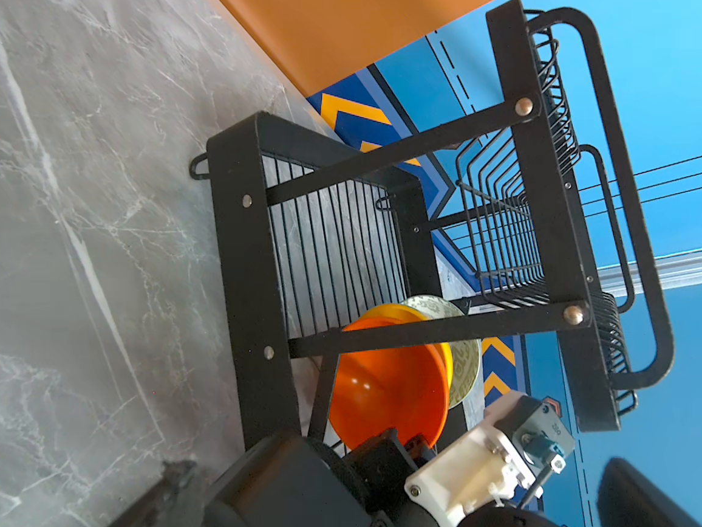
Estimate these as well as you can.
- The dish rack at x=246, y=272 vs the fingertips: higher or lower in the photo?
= higher
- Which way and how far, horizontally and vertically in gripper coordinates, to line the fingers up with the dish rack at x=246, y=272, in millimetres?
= left 112, down 54
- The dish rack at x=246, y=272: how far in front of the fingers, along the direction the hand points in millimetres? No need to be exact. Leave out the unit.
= 189
